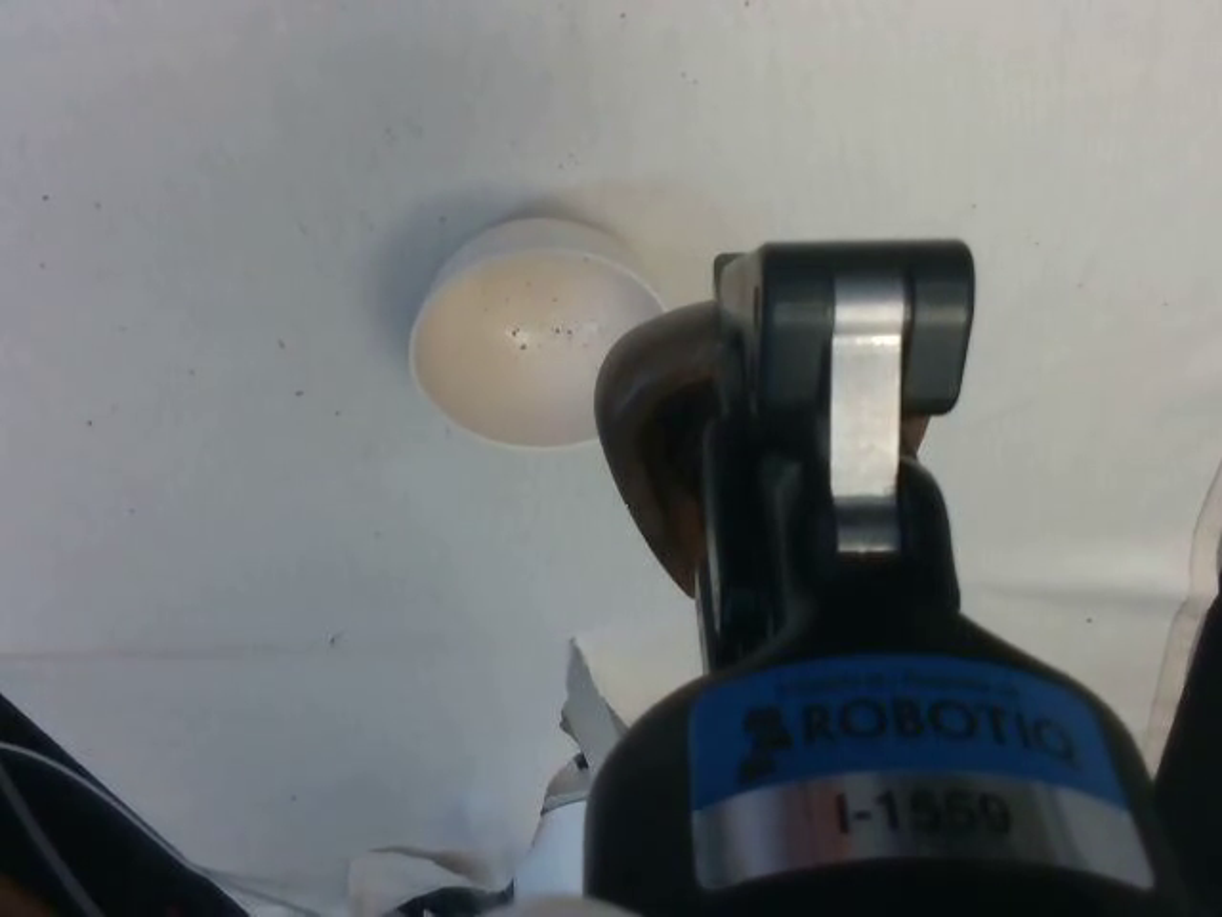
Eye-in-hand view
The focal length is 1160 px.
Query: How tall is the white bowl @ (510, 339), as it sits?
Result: 5.7 centimeters
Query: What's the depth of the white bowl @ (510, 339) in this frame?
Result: 56.7 centimeters
